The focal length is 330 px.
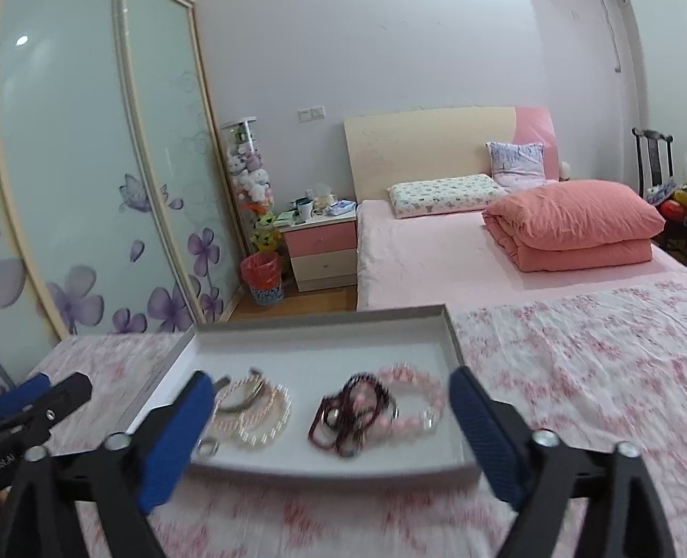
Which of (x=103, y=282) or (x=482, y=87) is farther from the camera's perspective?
(x=482, y=87)

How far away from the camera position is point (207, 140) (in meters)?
1.931

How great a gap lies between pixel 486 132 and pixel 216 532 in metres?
2.309

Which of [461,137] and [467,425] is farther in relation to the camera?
[461,137]

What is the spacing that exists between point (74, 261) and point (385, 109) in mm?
1939

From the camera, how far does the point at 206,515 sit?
0.631 ft

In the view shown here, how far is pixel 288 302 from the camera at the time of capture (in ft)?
6.739

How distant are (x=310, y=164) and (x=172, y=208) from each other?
990 mm

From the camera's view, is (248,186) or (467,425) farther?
(248,186)

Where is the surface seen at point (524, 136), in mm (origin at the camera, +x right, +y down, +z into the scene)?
(1246, -973, 1837)

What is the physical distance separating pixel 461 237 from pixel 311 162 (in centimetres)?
120.1

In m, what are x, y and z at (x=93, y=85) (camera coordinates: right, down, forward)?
(-1.061, -0.842, 0.901)

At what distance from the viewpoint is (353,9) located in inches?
64.16

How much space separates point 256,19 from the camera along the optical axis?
1669 mm

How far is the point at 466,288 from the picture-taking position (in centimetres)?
102.9

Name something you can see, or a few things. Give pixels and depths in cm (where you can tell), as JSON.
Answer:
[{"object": "floral cloth", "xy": [332, 548], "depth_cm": 16.5}, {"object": "wardrobe doors", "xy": [57, 150]}]

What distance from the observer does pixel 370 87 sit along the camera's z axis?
187.9cm

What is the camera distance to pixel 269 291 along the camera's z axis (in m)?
2.018
